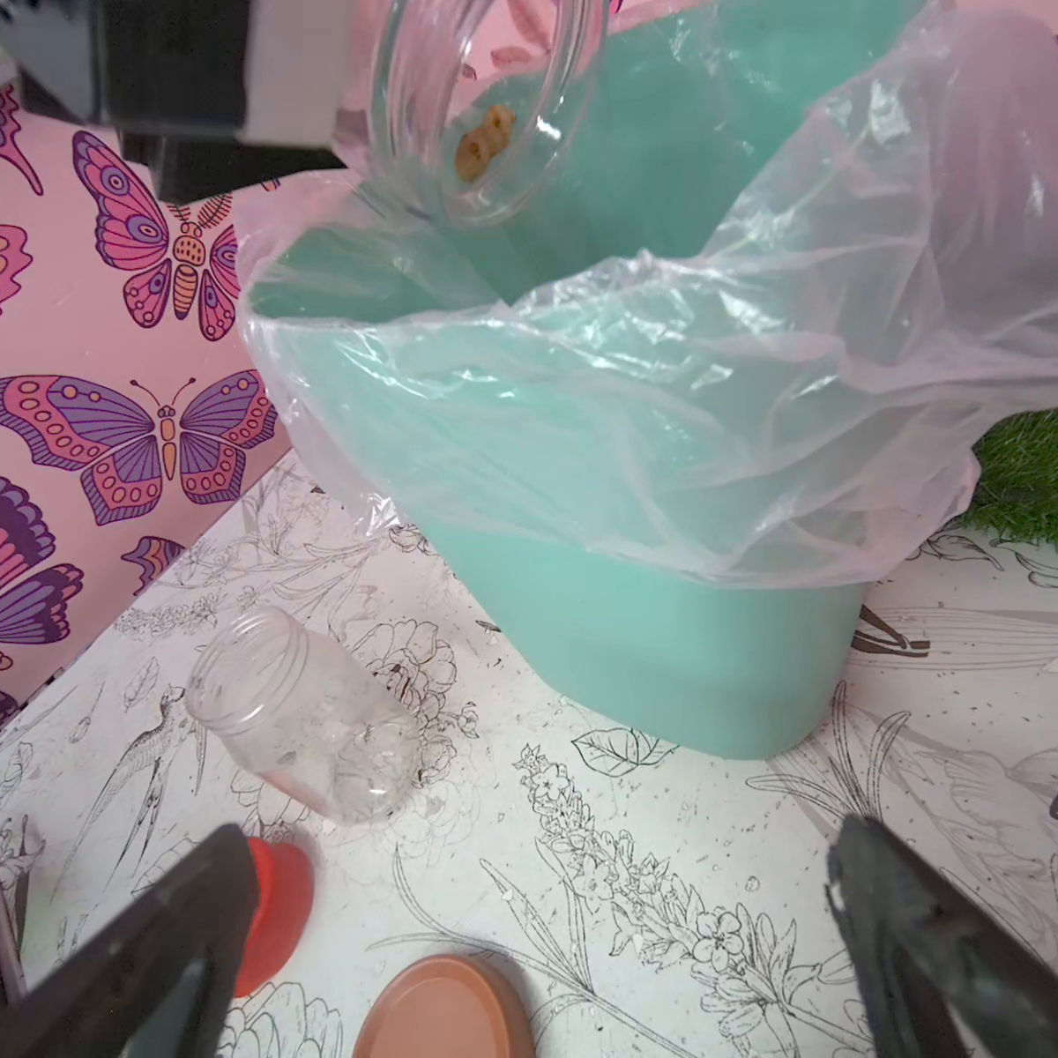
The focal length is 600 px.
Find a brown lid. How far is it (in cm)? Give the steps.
Position in the image: (448, 1011)
Edge pixels: (373, 1006), (523, 1006)
Size in the image = 523 - 373 = 150 px
Real size ≈ 7.1 cm
Depth = focal length * real size / size in the image = 600 * 7.1 / 150 = 28.4 cm
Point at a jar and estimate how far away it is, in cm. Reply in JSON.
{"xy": [295, 707], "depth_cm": 29.2}
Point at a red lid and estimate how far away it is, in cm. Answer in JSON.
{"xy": [284, 865], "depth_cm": 34.3}
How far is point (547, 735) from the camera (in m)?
0.36
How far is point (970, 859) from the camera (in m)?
0.25
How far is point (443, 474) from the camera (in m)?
0.19
